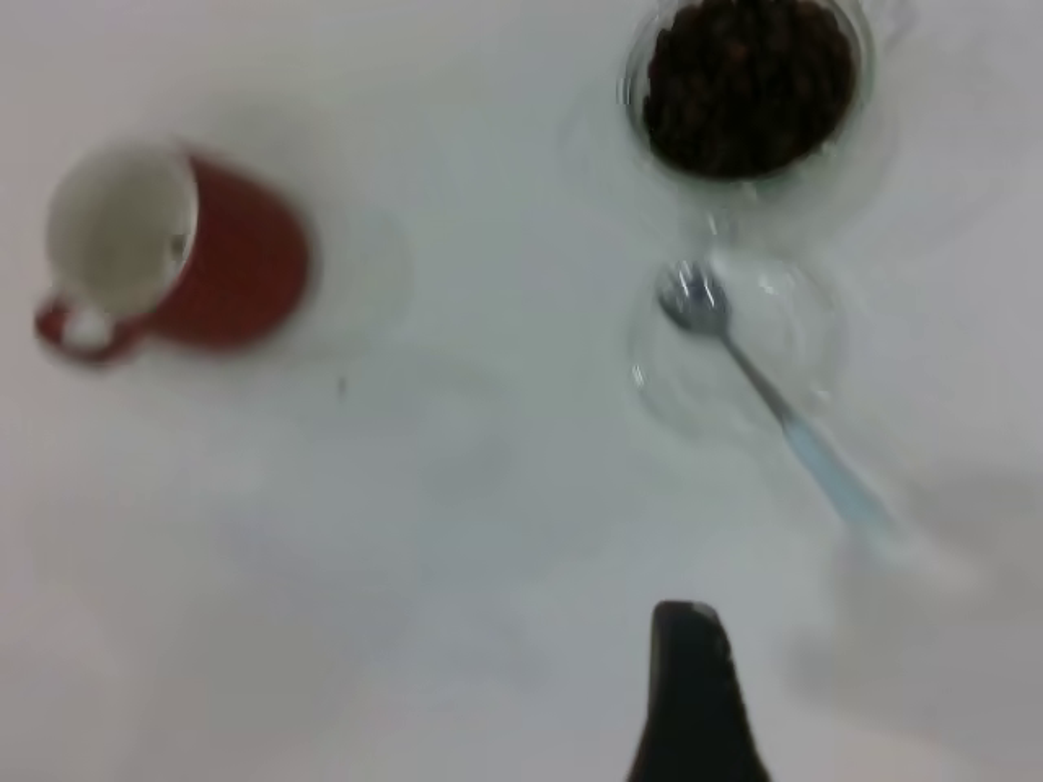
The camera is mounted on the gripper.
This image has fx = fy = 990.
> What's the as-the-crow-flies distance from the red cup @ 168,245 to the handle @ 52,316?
I get 6.2 cm.
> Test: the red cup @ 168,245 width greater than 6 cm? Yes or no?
yes
